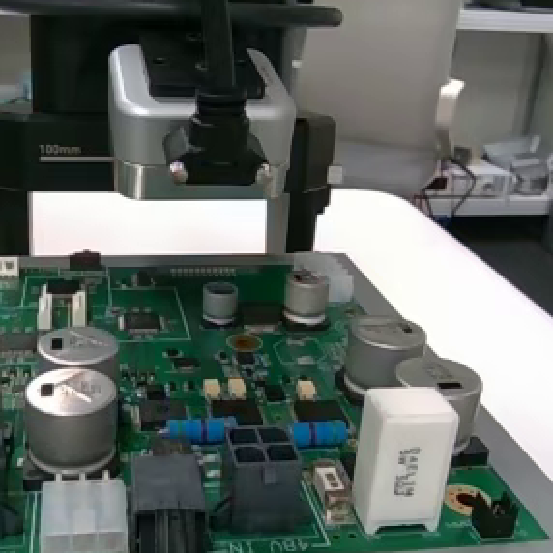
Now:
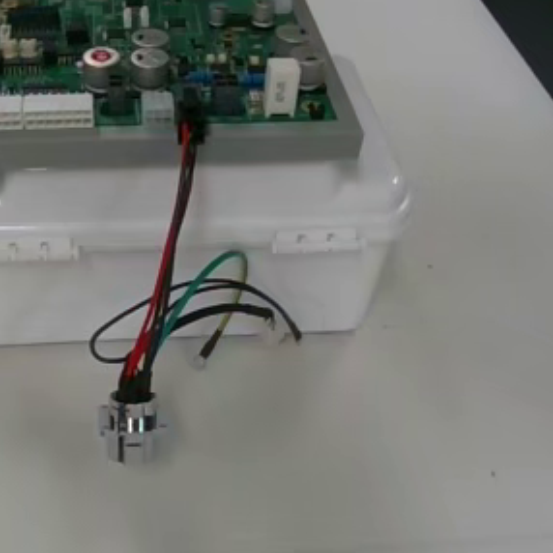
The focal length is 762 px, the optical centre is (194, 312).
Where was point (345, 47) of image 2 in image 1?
hidden
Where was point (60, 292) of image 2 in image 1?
out of view
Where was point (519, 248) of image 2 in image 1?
out of view
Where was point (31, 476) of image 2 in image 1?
out of view
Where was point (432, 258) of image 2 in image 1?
out of view
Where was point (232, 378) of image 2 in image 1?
out of view
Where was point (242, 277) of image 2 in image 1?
out of view
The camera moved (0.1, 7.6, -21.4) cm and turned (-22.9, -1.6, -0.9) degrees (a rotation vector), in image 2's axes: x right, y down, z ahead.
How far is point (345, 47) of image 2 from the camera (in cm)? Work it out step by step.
In image 1: hidden, so can't triangulate
Depth by eye ≈ 71.1 cm
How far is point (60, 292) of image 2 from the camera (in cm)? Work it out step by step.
In image 1: out of view, so can't triangulate
Depth by eye ≈ 40.5 cm
